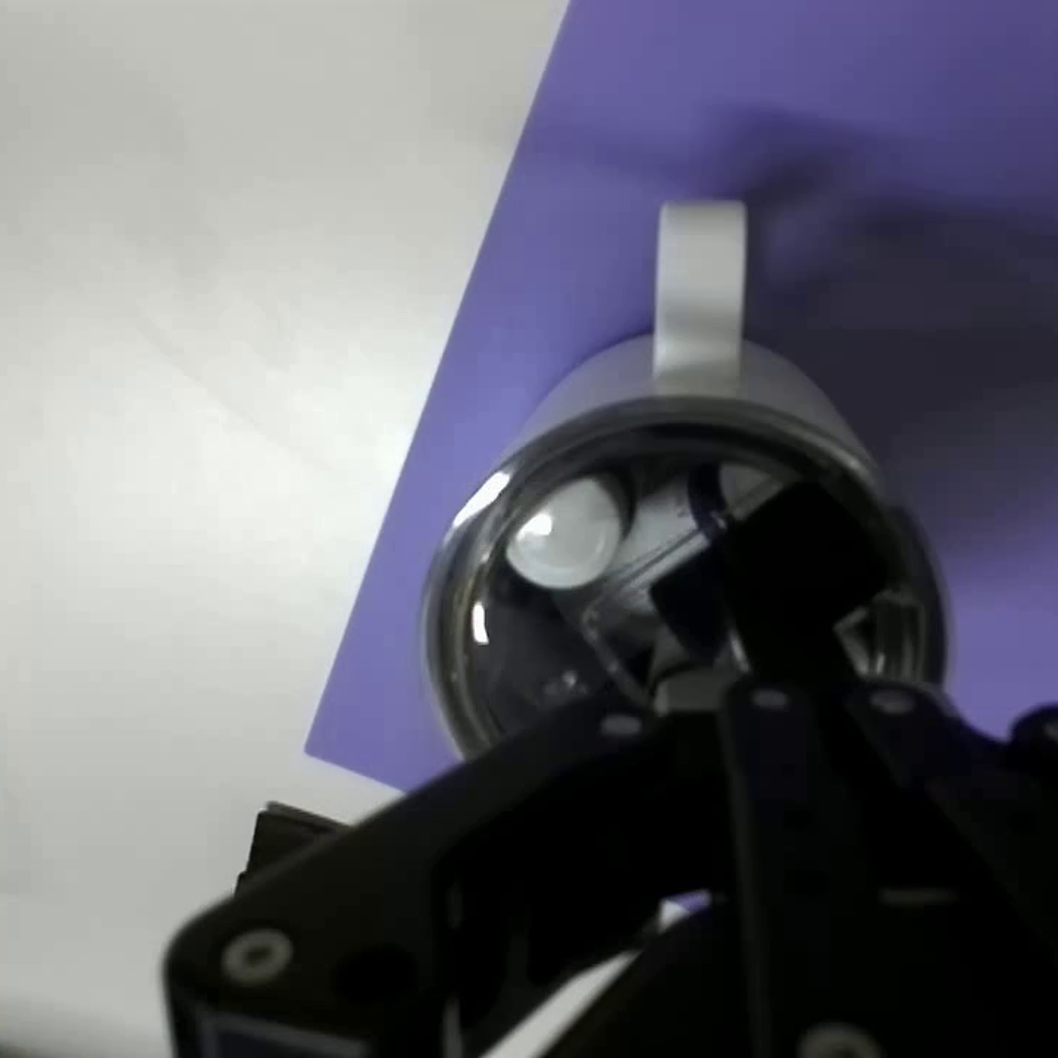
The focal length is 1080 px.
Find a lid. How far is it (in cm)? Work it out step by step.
Pixel: (653, 501)
Endpoints: (428, 597), (911, 523)
Size in pixels = sqrt((911 - 428)^2 + (597 - 523)^2) = 489 px
True size ≈ 7.7 cm
Distance = focal length * true size / size in pixels = 1080 * 7.7 / 489 = 17.0 cm
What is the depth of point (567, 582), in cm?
18.2
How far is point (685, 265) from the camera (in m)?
0.172
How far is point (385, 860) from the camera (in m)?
0.097
